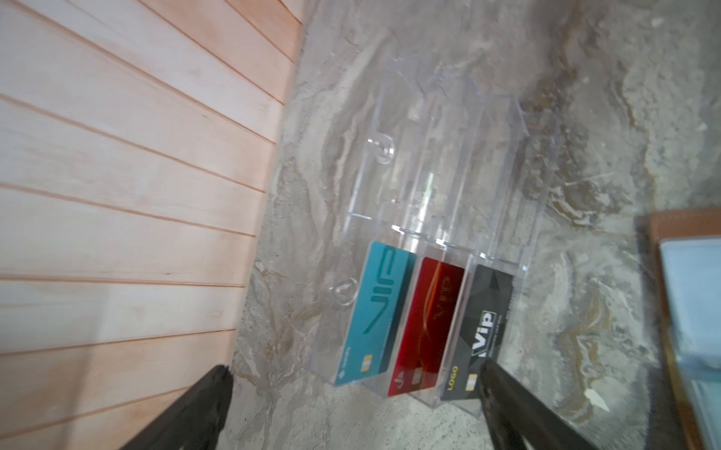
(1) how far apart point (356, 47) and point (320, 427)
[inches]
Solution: around 16.6 in
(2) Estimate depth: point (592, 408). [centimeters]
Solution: around 16.0 cm
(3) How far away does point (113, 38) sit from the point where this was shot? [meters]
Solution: around 0.262 m
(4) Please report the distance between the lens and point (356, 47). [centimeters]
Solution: around 32.4 cm
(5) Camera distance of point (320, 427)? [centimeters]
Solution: around 26.5 cm
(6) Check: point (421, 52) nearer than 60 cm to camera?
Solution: yep
